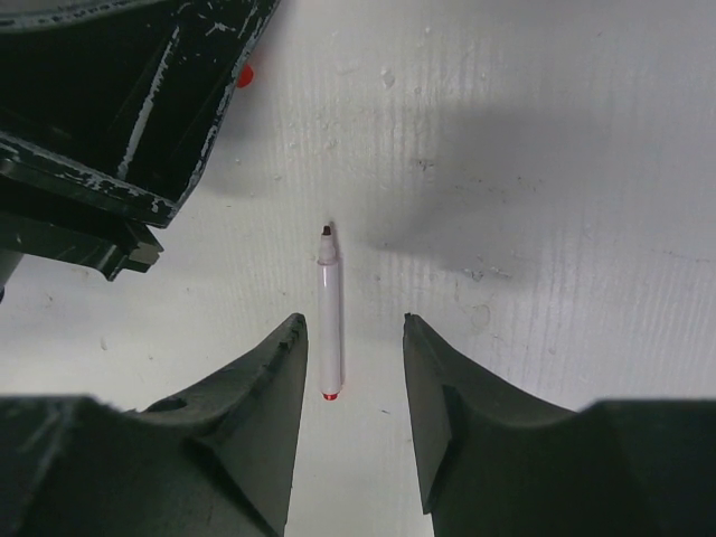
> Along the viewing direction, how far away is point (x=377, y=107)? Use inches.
6.1 in
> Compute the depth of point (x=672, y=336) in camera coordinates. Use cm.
15.4 cm
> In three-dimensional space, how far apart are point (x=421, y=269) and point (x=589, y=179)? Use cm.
6.7 cm
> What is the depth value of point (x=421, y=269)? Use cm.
17.5 cm
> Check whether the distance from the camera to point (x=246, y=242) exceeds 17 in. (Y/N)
N
